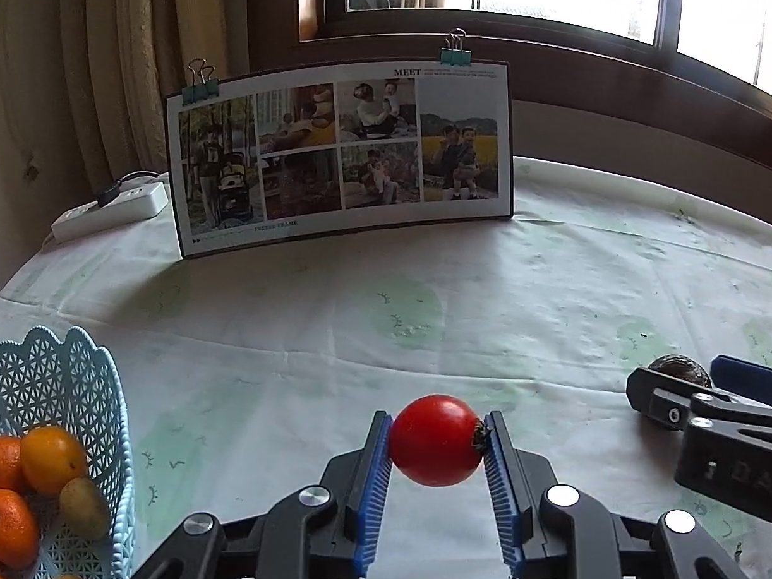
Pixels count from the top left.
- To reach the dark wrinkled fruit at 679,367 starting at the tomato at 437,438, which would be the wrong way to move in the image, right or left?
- left
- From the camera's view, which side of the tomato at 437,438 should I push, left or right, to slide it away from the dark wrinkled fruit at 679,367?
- right
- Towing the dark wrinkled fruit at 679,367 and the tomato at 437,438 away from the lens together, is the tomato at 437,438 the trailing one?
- yes
